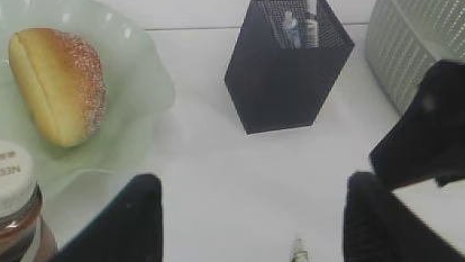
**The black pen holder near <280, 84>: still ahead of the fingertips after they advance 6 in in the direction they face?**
yes

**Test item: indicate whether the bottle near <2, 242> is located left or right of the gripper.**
Confirmed: left.

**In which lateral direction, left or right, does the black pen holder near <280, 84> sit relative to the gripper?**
Confirmed: right.

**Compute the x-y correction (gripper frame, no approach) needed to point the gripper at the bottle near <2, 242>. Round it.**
The in-plane displacement from the gripper axis to the bottle near <2, 242> amounts to 0.11 m left and 0.09 m down.

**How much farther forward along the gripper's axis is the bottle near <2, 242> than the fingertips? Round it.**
0.11 m forward.

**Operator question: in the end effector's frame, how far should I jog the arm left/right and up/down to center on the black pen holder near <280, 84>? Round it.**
It's 0.03 m right and 0.11 m down in the gripper's frame.

